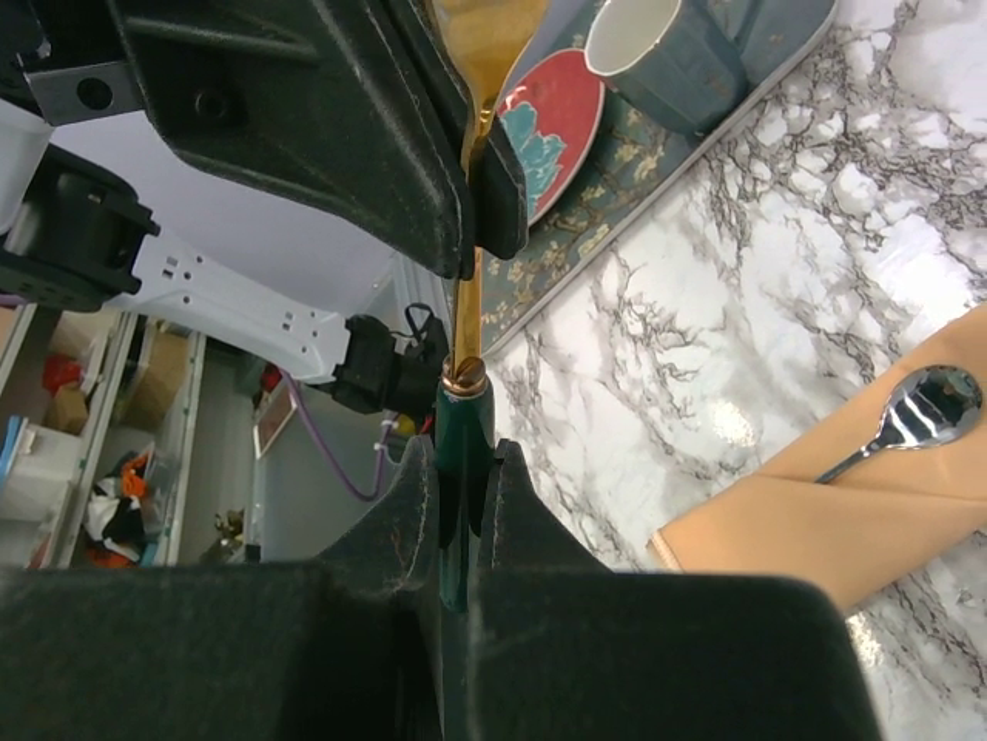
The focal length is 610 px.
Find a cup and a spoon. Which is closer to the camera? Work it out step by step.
Cup: pixel (663, 54), depth ≈ 40.4 cm
Spoon: pixel (933, 408), depth ≈ 29.4 cm
Compare the depths: 29.4 < 40.4
Closer: spoon
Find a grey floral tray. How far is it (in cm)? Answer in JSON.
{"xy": [636, 158], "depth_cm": 54.0}
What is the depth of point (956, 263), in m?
0.33
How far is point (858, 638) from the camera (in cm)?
31.0
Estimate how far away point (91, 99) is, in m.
0.12
